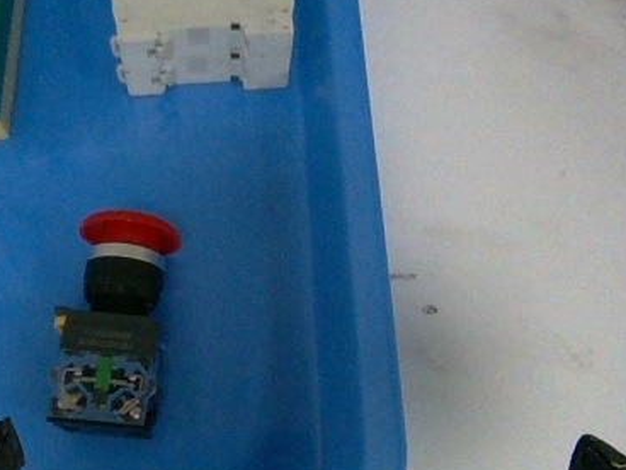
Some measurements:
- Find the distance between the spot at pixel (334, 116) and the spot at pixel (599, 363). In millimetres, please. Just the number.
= 142
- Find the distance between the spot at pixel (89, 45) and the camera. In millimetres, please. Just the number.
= 314
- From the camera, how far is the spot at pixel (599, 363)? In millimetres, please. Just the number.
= 277
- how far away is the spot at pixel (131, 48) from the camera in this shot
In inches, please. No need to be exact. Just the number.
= 11
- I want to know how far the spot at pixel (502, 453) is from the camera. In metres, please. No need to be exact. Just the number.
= 0.26
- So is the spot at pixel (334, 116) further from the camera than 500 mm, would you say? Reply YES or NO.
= NO.
